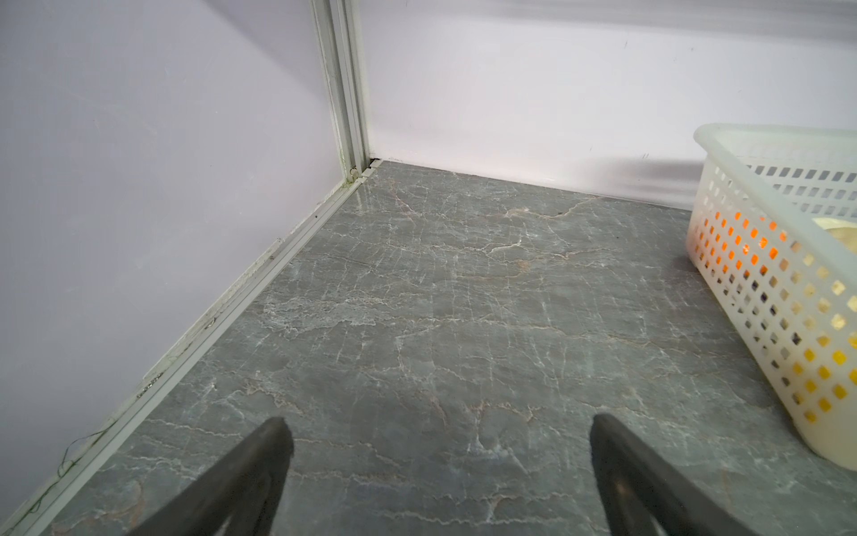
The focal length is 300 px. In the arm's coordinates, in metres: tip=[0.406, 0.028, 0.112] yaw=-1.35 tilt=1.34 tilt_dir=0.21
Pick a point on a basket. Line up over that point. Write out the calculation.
Basket: at (764, 278)
Spot straight below the gripper: (428, 523)
Offset right in the picture ~ 0.232 m
Offset up in the picture ~ 0.111 m
Picture right, in the arm's axes = (cos(yaw), sin(yaw)) = (cos(-1.35), sin(-1.35)) = (0.219, -0.976)
Picture up, in the arm's axes = (-sin(yaw), cos(yaw)) = (0.976, 0.219)
Move = offset right * picture right + offset up * picture up = 0.232 * (0.219, -0.976) + 0.111 * (0.976, 0.219) = (0.159, -0.202) m
Goal = tip + move = (0.406, 0.028) + (0.159, -0.202) = (0.565, -0.174) m
Length of the move = sqrt(0.159**2 + (-0.202)**2) = 0.257 m
Lined up already (within 0.02 m)? 0.257 >= 0.02, so no
